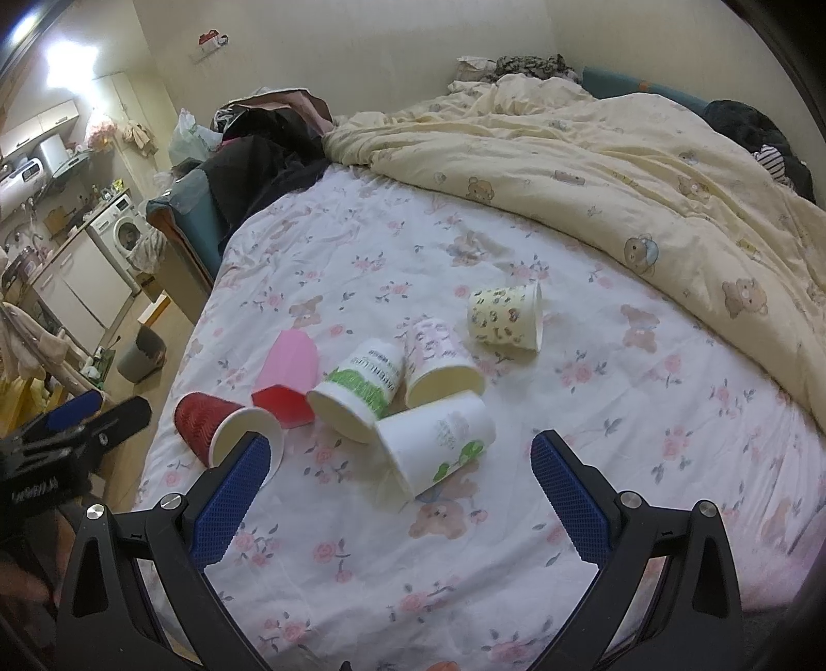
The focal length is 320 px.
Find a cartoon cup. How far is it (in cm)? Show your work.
Location: (500, 315)
Edges: (505, 288), (505, 344)
Size in the image = 344 − 288 = 56 px
Real size ≈ 5.5 cm
Depth = focal length × real size ÷ size in the image = 320 × 5.5 ÷ 56 = 31.4 cm
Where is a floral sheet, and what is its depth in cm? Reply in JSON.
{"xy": [469, 574], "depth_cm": 17.9}
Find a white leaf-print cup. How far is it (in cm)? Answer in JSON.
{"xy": [428, 441], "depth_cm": 21.6}
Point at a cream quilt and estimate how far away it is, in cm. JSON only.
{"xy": [632, 175], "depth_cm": 38.4}
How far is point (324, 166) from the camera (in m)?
0.895
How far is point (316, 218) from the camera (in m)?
0.607
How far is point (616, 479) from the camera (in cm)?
19.6
